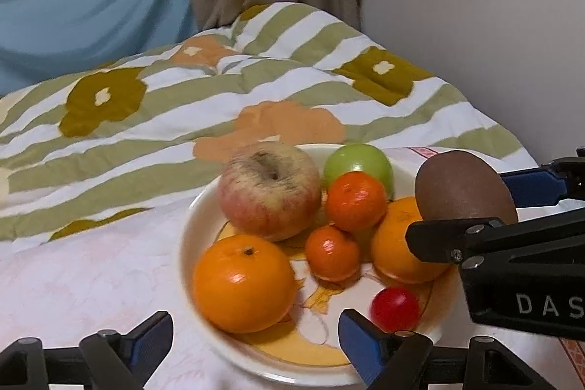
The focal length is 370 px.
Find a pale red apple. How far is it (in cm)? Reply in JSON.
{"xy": [270, 191], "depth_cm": 22.8}
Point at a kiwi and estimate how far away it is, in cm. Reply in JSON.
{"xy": [463, 194], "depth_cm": 13.6}
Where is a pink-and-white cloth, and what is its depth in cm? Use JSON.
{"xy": [67, 287], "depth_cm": 27.6}
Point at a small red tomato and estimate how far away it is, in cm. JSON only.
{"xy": [395, 310], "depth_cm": 19.5}
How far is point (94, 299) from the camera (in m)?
0.27
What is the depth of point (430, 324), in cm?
19.2
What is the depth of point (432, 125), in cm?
59.7
